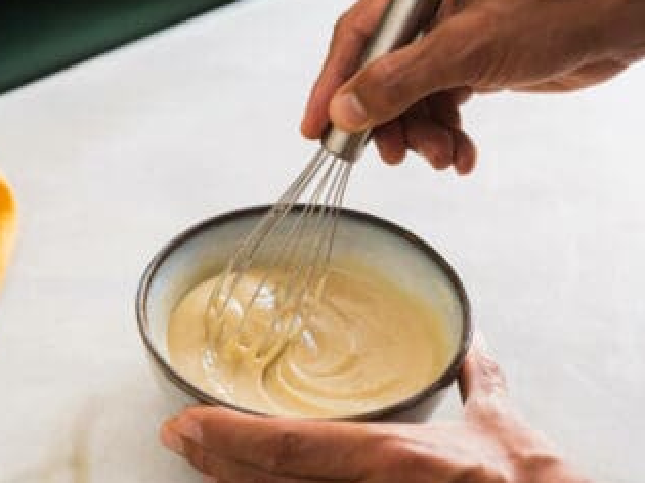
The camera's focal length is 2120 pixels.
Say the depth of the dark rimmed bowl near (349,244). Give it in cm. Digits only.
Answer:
89.9
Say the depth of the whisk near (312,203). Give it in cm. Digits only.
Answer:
89.1
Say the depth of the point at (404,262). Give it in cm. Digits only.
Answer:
88.1
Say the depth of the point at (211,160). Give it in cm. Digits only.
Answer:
102.8
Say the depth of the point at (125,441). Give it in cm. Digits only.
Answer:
86.1
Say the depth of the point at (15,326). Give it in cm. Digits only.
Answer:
91.9
